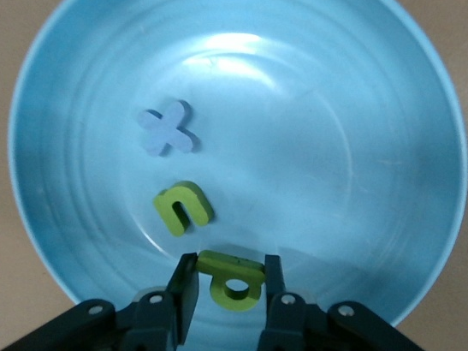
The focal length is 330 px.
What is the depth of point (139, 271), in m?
0.183
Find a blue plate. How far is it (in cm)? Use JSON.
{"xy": [327, 161], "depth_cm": 15.8}
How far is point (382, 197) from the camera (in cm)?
15.7
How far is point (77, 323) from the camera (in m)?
0.102
